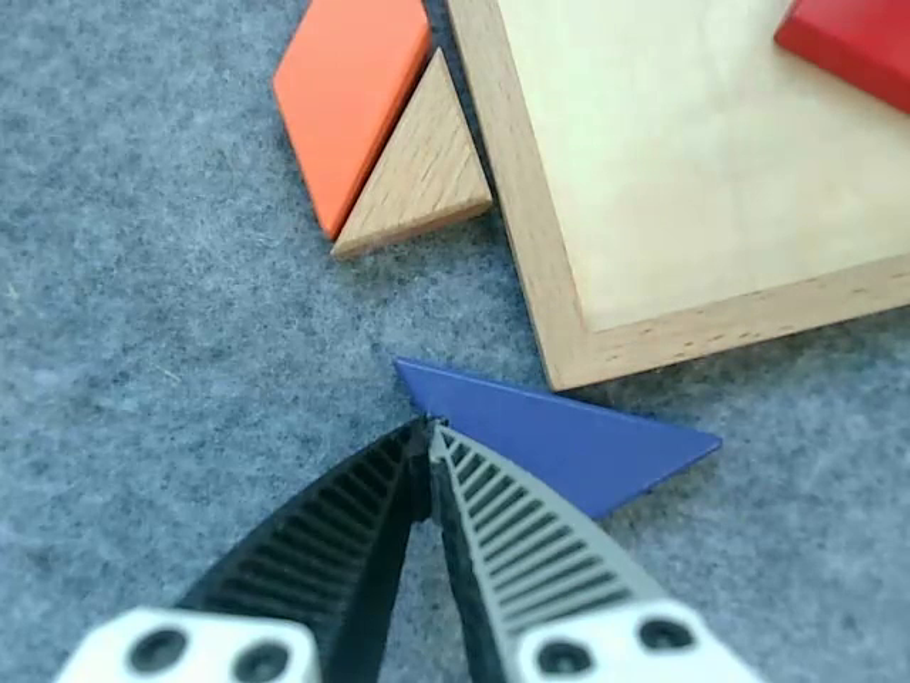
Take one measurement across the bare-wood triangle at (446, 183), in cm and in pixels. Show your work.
Actual size ≈ 2.5 cm
Endpoints: (382, 150), (491, 207)
Size in pixels = √((491 - 382)² + (207 - 150)²) = 123 px
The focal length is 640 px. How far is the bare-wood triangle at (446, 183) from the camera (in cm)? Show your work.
Depth = focal length × actual size / size in pixels = 640 × 2.5 / 123 = 13.0 cm
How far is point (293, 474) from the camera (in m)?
0.132
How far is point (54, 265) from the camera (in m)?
0.139
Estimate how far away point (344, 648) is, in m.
0.080
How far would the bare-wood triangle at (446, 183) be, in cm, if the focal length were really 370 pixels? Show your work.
Depth = focal length × actual size / size in pixels = 370 × 2.5 / 123 = 7.5 cm
